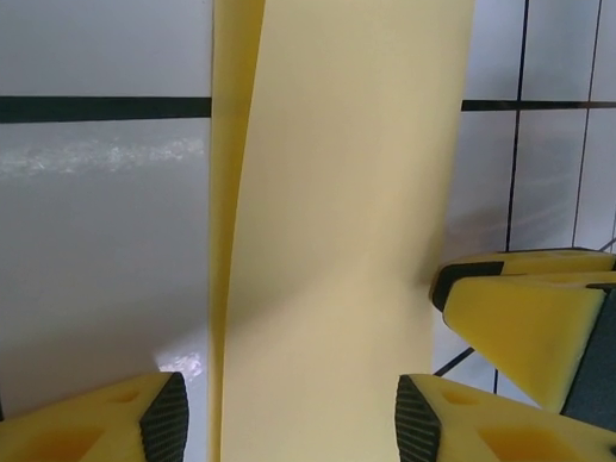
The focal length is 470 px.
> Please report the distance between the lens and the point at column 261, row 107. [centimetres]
About 10.1 centimetres.
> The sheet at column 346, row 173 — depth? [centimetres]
About 12.5 centimetres.
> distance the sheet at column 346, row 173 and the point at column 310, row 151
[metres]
About 0.015 metres.
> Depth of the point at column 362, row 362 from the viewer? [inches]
About 5.7 inches.
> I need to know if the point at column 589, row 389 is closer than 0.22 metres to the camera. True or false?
True.
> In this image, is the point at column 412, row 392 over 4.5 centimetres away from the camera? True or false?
True.
